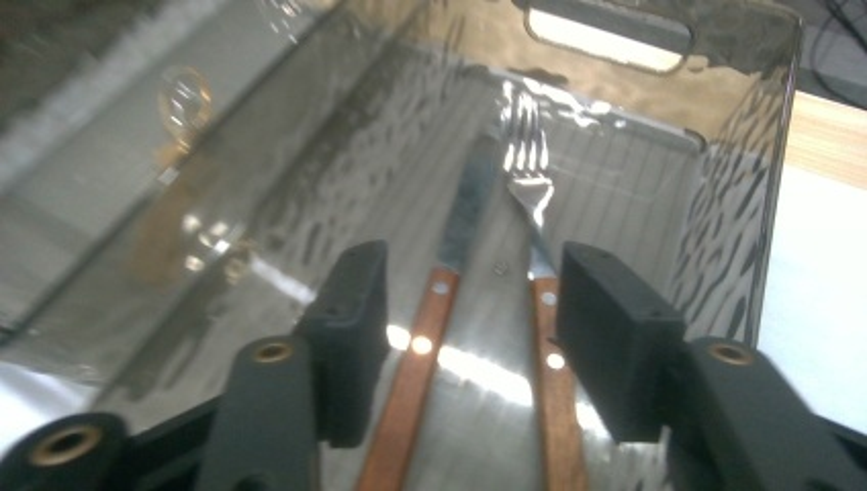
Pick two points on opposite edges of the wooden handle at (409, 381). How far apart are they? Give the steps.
Physical span ≈ 1.4 cm
Opposite edges: (395, 377), (428, 388)
Span in pixels = √((428 − 395)² + (388 − 377)²) = 35 px
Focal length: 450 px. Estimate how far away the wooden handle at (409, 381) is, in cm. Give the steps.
Distance from the camera = focal length × physical span ÷ span in pixels = 450 × 1.4 ÷ 35 = 18.0 cm
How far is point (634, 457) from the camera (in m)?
0.171
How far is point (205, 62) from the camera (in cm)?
28.5
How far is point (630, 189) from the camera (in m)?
0.239
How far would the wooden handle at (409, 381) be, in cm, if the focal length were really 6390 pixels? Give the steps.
Distance from the camera = focal length × physical span ÷ span in pixels = 6390 × 1.4 ÷ 35 = 255.6 cm
